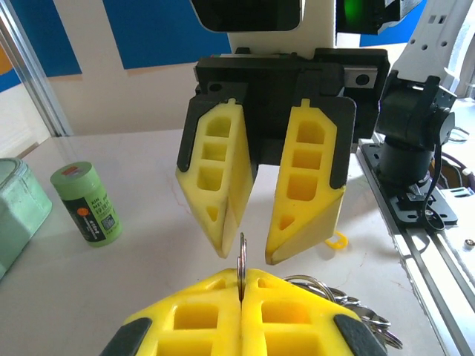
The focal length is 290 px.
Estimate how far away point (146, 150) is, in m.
0.608
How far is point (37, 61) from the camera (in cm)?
70.8
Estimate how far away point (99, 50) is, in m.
0.683
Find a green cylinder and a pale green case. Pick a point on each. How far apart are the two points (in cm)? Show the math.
Green cylinder: pixel (76, 182), depth ≈ 33.7 cm
Pale green case: pixel (25, 205), depth ≈ 41.1 cm
Offset in the image plane ≈ 12.0 cm
Depth offset = 41.1 - 33.7 = 7.4 cm
Distance = √(offset in the image plane² + depth offset²) = √(12.0² + 7.4²) = 14.1 cm
